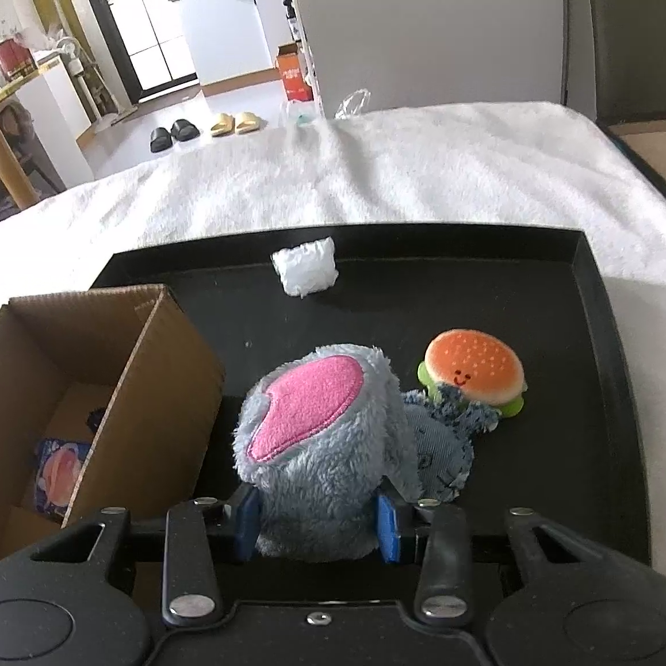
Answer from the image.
Seen from the camera, in which direction would pushing the white crumpled wad sideways never bring it nearer to the burger plush: right or left?
Left
After spinning the image half a turn, is the burger plush on the left-hand side?
Yes
Is the denim soft toy near (446, 455)'s center x pixel coordinate less than the grey plush toy near (325, 426)'s?
No
If a waterline drawn on the image rose steadily from its bottom edge, which of the white crumpled wad or the grey plush toy near (325, 426) would it reach last?
The white crumpled wad
When painting this scene from back to front, would the white crumpled wad be painted after the grey plush toy near (325, 426)?
No
